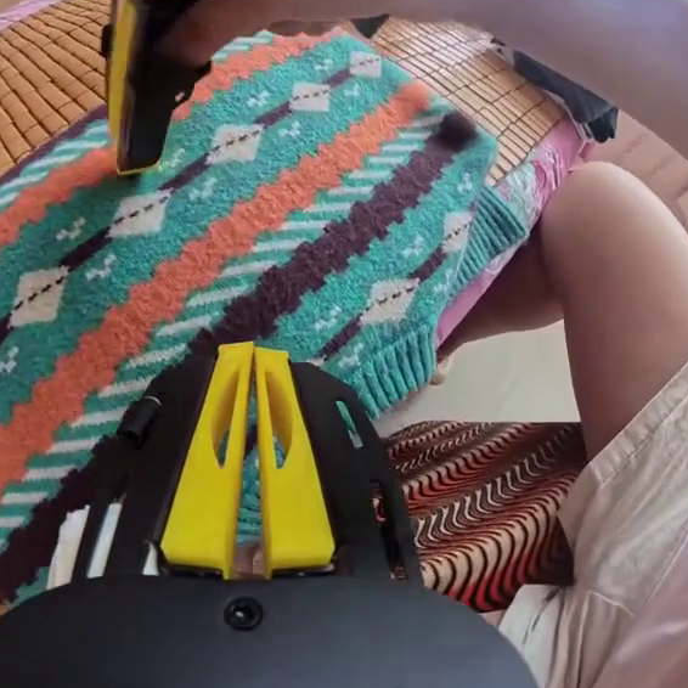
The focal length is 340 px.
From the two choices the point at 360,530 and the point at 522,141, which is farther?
the point at 522,141

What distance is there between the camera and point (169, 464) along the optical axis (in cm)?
6.9

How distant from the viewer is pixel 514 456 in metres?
0.375

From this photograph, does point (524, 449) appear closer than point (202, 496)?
No

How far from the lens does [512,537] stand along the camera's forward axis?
0.258 meters

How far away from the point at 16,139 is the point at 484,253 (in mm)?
509

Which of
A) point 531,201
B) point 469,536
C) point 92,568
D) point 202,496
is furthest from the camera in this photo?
point 531,201

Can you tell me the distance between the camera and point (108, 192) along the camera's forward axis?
166mm

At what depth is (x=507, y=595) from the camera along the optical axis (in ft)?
0.784

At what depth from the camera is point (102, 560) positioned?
1.85 inches

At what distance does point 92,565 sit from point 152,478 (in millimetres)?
24

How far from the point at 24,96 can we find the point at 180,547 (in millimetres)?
540

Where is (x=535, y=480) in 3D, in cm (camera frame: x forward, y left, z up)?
(30.9, -19.9, -13.2)

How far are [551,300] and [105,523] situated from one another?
0.547 meters

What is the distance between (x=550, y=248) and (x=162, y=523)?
19.56 inches

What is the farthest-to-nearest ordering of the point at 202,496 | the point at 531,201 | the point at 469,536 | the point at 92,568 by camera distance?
1. the point at 531,201
2. the point at 469,536
3. the point at 202,496
4. the point at 92,568

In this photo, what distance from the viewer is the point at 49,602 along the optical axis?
0.106 feet

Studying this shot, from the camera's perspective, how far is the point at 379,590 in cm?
5.1

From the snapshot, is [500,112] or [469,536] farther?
[500,112]

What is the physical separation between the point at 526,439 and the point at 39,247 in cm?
52.5

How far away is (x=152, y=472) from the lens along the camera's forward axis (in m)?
0.066

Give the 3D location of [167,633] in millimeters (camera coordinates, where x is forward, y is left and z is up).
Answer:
(36, 24, -45)

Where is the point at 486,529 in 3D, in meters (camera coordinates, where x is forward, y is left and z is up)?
(0.271, -0.134, -0.159)
